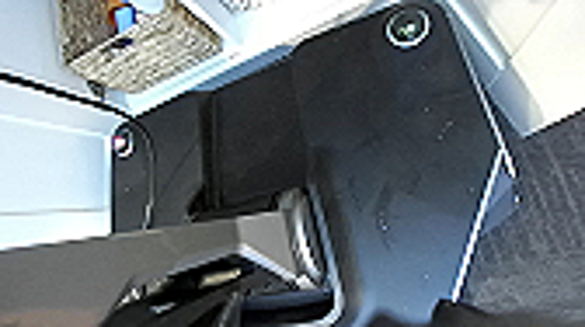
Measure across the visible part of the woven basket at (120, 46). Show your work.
Actual size ≈ 37.2 cm
Edge pixels: (64, 46), (217, 46)
Size in pixels = 217 − 64 = 153 px
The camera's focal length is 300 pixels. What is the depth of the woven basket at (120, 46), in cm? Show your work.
Distance from the camera = focal length × actual size ÷ size in pixels = 300 × 37.2 ÷ 153 = 72.9 cm
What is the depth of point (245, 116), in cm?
55.3
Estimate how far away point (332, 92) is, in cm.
45.3
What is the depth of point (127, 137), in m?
0.595
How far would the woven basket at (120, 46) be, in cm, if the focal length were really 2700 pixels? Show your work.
Distance from the camera = focal length × actual size ÷ size in pixels = 2700 × 37.2 ÷ 153 = 656.5 cm
